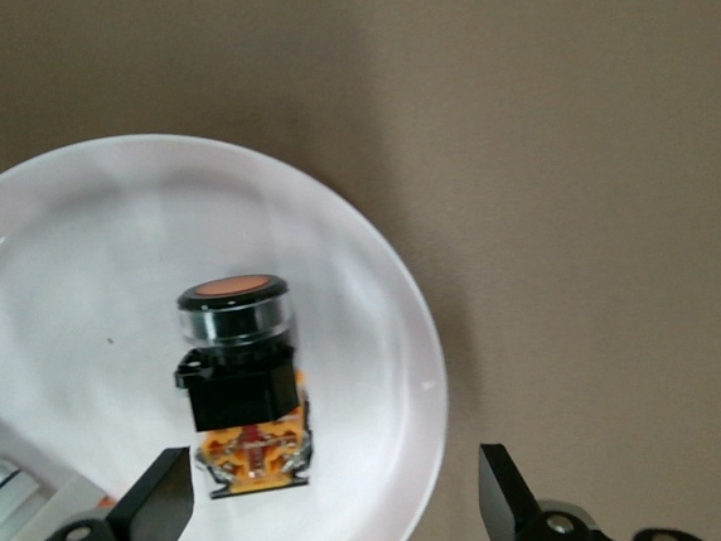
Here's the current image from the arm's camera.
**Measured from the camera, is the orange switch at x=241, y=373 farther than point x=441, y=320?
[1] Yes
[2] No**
[2] No

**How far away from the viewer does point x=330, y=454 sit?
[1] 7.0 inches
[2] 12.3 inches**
[1] 7.0 inches

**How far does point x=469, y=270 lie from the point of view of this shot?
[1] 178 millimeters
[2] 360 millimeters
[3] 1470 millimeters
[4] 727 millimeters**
[1] 178 millimeters

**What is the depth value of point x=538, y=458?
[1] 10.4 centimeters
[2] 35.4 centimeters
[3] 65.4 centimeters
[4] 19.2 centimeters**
[4] 19.2 centimeters

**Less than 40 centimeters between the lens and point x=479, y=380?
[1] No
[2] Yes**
[2] Yes

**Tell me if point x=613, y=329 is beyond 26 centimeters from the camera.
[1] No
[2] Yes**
[1] No

